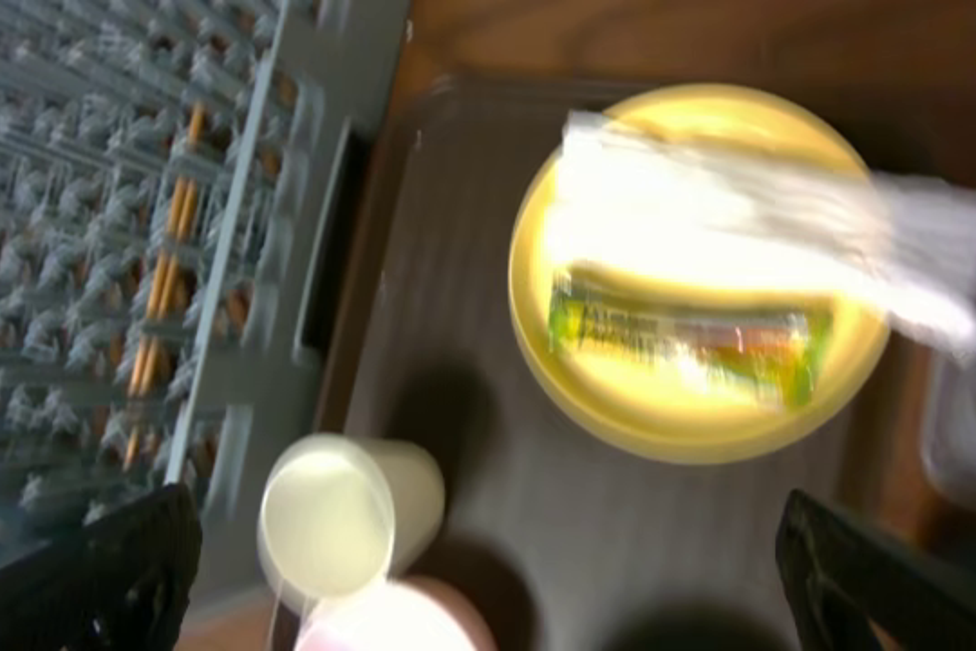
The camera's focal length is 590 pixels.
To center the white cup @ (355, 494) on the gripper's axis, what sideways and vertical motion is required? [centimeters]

Move the gripper 6.5 cm to the left and 13.2 cm down.

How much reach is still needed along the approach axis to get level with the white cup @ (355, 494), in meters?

Approximately 0.163 m.

